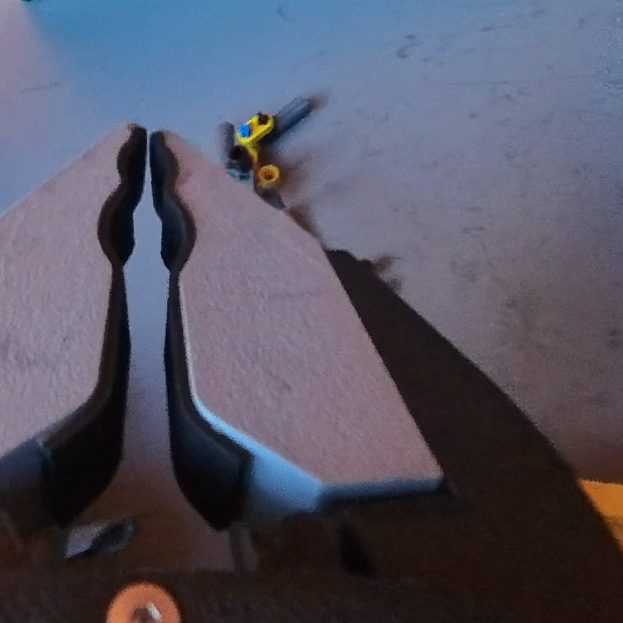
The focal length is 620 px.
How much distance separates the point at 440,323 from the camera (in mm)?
216

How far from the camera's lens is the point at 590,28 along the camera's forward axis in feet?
0.795

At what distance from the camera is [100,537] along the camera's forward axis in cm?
19.4

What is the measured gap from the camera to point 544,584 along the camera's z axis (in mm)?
69

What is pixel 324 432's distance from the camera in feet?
0.248

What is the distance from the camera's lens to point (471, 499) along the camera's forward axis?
0.074 m

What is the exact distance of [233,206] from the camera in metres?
0.103

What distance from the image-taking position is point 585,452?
7.99 inches

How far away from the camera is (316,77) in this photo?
0.249 m
